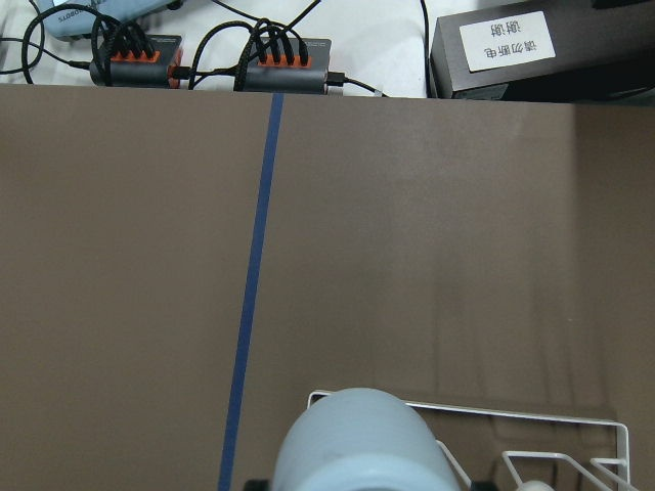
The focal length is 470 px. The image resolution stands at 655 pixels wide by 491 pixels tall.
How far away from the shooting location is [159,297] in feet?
1.305

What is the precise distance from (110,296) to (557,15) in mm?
481

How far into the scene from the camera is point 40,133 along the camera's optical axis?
17.25 inches

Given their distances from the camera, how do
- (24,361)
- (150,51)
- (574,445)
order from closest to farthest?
(574,445) → (24,361) → (150,51)

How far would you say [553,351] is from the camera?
359mm

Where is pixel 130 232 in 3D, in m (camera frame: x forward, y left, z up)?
(0.411, 0.172, 0.010)

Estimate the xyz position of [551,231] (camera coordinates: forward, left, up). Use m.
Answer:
(0.376, -0.177, 0.010)

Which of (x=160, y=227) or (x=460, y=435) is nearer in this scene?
(x=460, y=435)

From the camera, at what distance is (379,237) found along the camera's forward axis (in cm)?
38.9

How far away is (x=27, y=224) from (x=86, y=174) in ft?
0.226

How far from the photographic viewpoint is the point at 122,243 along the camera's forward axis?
16.15 inches

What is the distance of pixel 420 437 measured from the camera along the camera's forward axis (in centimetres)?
15.8

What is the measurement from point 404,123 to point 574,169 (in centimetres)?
14.2

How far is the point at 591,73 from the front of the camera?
444 mm

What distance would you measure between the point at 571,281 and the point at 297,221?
223 millimetres

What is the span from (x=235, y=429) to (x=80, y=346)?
5.91 inches

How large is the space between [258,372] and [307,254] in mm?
103

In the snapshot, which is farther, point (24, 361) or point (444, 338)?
point (24, 361)

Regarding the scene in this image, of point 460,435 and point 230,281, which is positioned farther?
point 230,281

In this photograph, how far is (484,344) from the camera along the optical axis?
0.365m

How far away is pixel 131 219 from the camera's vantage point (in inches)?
16.27

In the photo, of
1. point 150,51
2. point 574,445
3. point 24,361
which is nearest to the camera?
point 574,445

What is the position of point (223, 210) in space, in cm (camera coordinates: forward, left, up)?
(40.7, 9.0, 2.9)
